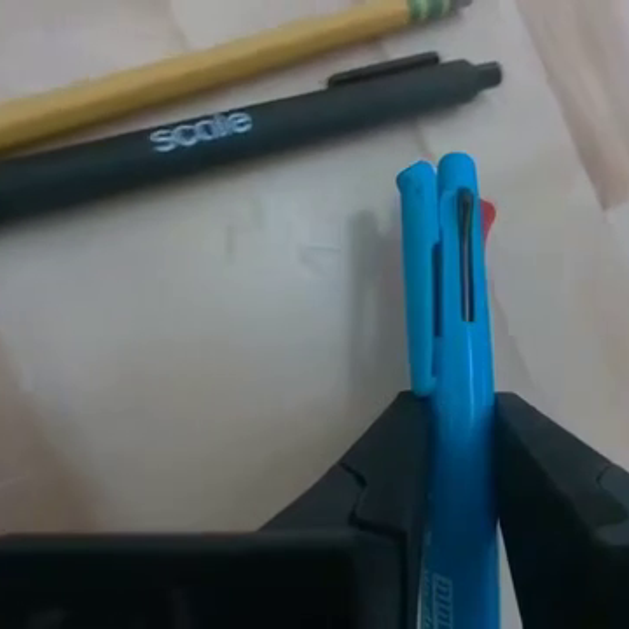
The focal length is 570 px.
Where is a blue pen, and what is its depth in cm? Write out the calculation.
Location: (446, 299)
Edges: (415, 393), (493, 389)
Apparent span = sqrt((493 - 415)**2 + (393 - 389)**2) = 78 px
Actual span ~ 1.4 cm
Distance = focal length * actual span / apparent span = 570 * 1.4 / 78 = 10.2 cm
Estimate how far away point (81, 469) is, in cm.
9.7
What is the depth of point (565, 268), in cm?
14.5
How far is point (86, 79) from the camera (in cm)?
10.5
